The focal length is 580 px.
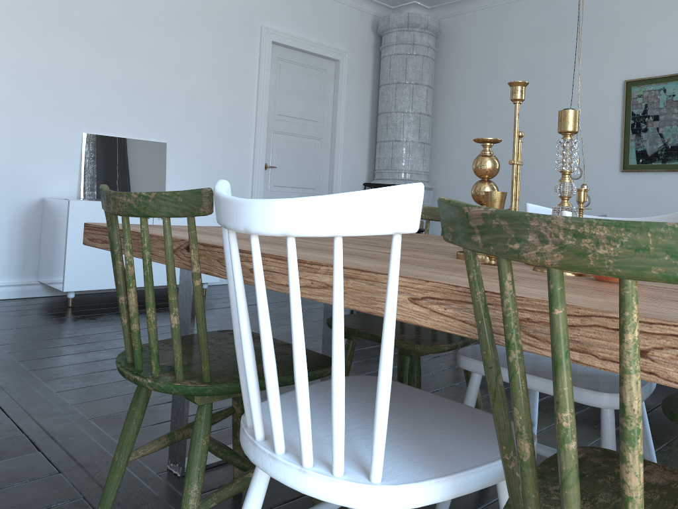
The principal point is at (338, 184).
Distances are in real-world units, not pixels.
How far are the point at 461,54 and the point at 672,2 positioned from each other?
2.13m

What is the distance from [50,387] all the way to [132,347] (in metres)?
1.46

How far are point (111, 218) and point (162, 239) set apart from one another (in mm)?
121

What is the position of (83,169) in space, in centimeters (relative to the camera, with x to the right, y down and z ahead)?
(-196, -12, 447)

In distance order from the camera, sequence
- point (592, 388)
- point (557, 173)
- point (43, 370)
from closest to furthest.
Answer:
point (592, 388) < point (43, 370) < point (557, 173)

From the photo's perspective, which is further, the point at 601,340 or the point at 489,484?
the point at 489,484

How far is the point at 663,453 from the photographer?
2030 mm

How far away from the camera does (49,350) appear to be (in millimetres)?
2907

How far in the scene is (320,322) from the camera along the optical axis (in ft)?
12.9

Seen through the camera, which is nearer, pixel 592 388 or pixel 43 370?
pixel 592 388

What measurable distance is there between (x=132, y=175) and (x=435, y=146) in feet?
11.2

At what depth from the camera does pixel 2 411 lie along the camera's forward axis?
6.86 feet

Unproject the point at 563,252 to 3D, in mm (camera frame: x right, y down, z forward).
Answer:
(206, 62, 533)

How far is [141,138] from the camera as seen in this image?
4.82 m

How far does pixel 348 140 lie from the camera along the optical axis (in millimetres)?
6472

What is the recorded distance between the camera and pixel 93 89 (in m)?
4.55

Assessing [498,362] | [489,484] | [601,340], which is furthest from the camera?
[489,484]

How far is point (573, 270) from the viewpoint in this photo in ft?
1.73

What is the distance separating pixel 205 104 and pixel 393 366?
125 inches

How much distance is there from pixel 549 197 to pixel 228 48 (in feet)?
11.0

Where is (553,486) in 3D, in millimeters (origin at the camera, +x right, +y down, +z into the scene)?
(293, 411, 796)

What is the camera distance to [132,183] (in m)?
4.73

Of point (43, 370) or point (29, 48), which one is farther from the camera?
point (29, 48)
